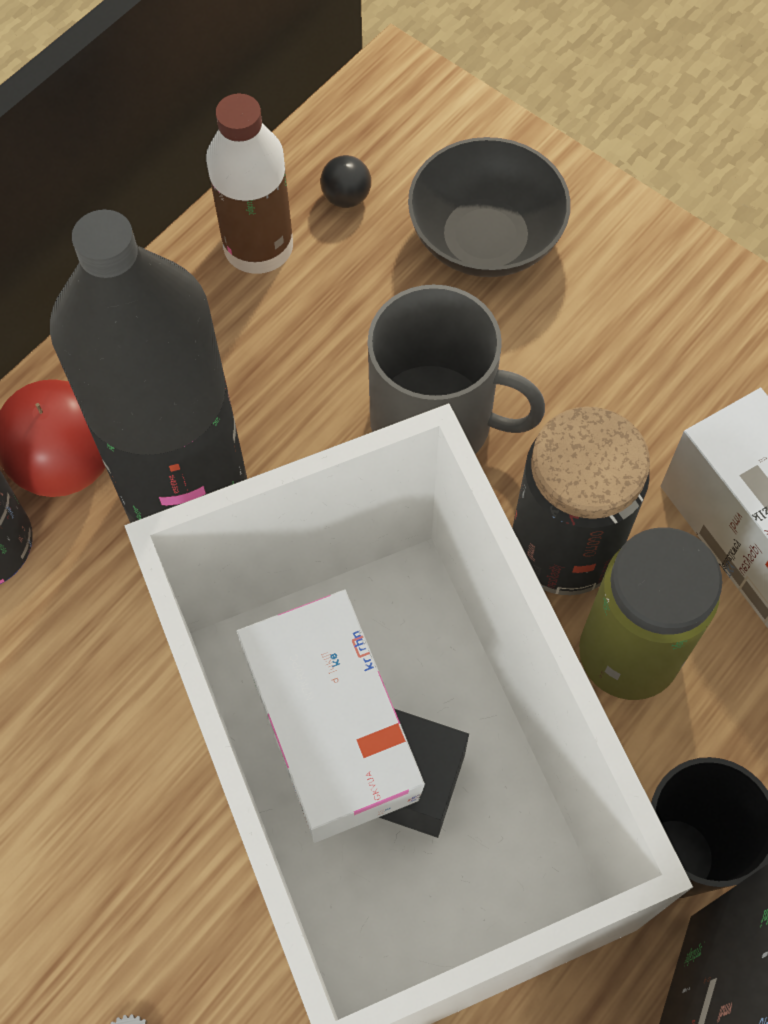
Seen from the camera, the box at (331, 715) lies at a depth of 75cm.
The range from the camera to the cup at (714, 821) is 82cm.
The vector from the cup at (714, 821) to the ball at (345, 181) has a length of 54cm.
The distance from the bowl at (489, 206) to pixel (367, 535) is 32cm.
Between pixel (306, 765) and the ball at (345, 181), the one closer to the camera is pixel (306, 765).
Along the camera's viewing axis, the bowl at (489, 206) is 105cm out.
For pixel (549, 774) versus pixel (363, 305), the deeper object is pixel (363, 305).
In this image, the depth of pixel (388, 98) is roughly 110cm.
